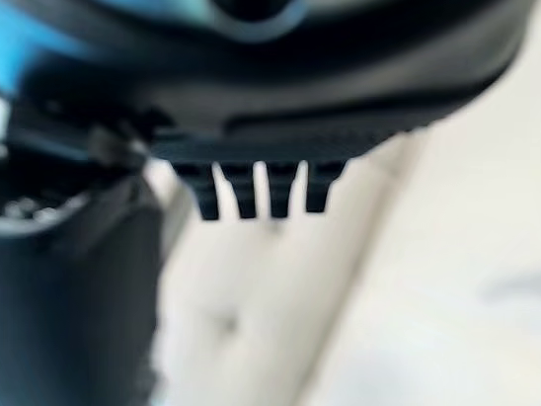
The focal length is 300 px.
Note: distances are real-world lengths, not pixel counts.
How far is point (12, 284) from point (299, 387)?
605mm

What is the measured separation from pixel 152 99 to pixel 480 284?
1.310ft

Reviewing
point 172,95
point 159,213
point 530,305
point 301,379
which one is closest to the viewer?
point 172,95

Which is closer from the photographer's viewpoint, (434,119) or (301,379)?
(434,119)

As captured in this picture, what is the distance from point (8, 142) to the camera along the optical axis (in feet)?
0.205

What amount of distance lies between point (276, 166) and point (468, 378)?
34.7cm

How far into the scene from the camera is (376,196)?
0.594 m

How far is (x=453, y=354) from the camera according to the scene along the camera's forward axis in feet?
1.076

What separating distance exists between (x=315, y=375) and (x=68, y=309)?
1.918 ft

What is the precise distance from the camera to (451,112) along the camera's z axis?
6.8cm

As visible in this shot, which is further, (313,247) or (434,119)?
(313,247)

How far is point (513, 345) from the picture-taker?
279 millimetres

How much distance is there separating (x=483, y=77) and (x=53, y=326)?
111mm

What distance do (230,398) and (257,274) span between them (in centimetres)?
24.3

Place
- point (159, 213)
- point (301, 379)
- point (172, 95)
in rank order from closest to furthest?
point (172, 95), point (159, 213), point (301, 379)

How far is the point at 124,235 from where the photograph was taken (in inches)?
3.15

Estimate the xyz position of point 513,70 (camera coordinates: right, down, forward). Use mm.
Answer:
(335, -182, 411)

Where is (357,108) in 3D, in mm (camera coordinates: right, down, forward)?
(19, -20, 64)

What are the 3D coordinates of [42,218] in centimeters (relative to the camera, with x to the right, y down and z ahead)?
(-4.8, 0.3, 6.3)

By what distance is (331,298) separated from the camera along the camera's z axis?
570mm

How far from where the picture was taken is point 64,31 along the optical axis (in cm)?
5.0

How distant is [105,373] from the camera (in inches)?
3.31

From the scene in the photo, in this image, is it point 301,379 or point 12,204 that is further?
point 301,379
